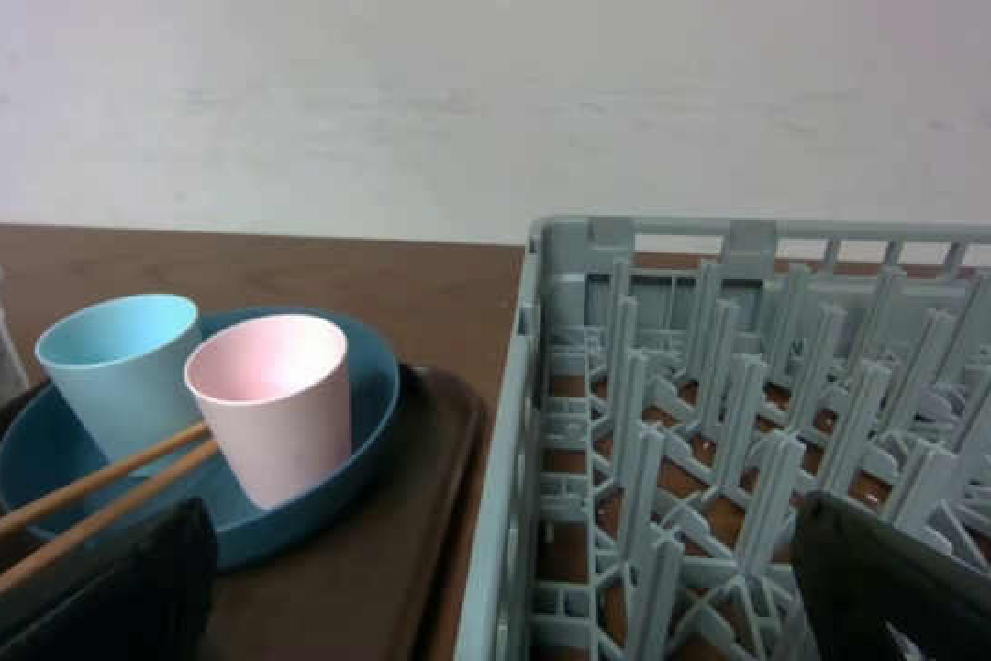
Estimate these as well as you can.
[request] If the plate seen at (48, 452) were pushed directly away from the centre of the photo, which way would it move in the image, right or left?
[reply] Left
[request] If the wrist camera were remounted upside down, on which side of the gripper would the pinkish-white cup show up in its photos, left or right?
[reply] Right
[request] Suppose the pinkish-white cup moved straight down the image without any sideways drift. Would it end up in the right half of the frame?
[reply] No
